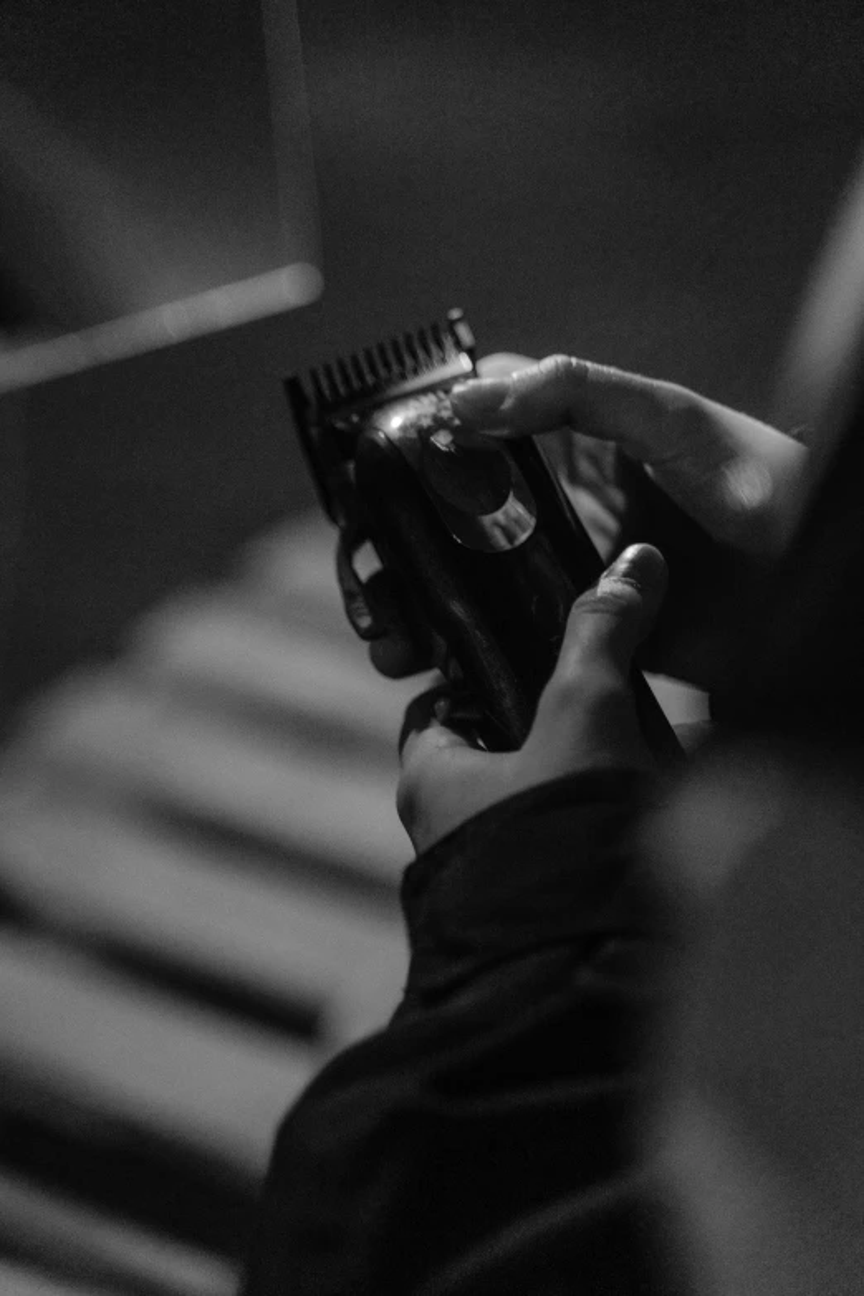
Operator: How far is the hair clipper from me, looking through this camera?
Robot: Depth: 37.4cm.
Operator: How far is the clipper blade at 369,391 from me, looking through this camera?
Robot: Depth: 40.9cm.
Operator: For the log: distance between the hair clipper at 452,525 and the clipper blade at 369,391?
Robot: 6.0cm
